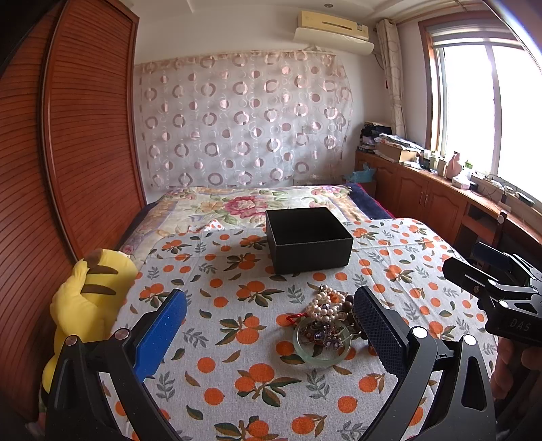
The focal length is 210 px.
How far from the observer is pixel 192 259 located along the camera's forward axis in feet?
1.193

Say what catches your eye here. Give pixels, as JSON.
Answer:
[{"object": "pale green glass bangle", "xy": [320, 362]}, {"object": "yellow plush toy", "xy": [91, 295]}, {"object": "black box", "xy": [308, 241]}, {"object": "wooden wardrobe", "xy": [78, 142]}]

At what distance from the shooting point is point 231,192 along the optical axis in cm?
144.3

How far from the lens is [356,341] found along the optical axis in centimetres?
21.2

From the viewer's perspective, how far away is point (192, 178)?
6.792 ft

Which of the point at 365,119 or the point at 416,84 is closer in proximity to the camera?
the point at 416,84

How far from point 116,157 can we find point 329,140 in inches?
78.16

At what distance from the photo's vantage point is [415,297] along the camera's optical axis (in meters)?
0.259

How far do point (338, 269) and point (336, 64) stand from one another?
233.6 cm

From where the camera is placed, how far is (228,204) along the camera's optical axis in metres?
1.277

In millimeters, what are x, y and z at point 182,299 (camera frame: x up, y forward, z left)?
(-38, 105, 49)

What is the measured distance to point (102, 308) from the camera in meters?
0.341

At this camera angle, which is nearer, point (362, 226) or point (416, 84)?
point (362, 226)

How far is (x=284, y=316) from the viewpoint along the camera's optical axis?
255mm

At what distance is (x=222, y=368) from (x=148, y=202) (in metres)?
2.374

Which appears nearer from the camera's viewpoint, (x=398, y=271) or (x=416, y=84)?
(x=398, y=271)

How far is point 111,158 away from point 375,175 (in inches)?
85.39

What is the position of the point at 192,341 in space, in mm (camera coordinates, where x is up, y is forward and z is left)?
(-135, 217, 95)
